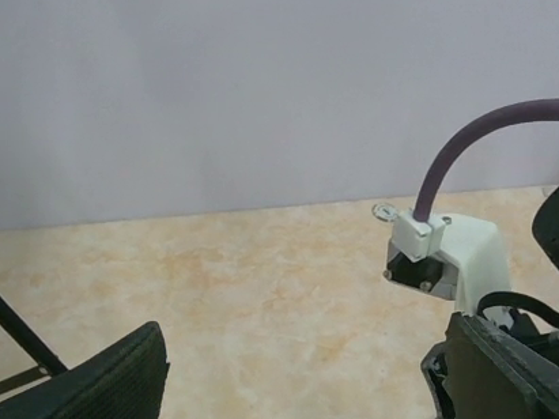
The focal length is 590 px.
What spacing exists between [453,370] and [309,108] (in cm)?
63.3

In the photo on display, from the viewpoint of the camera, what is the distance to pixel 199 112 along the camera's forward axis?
71.0 cm

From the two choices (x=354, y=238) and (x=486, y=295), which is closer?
(x=486, y=295)

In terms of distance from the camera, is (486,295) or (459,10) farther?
(459,10)

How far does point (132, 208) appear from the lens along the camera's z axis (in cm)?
76.8

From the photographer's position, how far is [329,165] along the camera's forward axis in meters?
0.817

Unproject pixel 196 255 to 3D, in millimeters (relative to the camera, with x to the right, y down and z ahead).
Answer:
(-102, 58, 737)

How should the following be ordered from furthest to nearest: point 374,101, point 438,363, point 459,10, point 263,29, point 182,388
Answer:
point 374,101 > point 459,10 > point 263,29 > point 182,388 > point 438,363

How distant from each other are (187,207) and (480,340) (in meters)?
0.690

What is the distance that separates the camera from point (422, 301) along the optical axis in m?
0.721

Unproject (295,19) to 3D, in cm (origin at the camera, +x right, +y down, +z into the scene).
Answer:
(1.9, -21.1, 67.3)

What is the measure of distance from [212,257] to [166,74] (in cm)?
22.4

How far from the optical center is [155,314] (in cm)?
65.5

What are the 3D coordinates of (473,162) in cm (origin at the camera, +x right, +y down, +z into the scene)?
(30.0, -7.2, 89.7)

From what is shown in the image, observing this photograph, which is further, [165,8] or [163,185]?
[163,185]

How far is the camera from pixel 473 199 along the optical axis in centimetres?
91.5

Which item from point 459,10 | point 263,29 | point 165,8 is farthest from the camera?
point 459,10

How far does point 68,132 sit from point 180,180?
145 millimetres

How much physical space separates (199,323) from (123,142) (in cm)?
23.0

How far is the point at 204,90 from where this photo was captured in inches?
27.42

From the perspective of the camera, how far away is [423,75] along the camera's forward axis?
76.9cm

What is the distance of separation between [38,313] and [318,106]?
40.8 cm

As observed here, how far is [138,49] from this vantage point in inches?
25.37
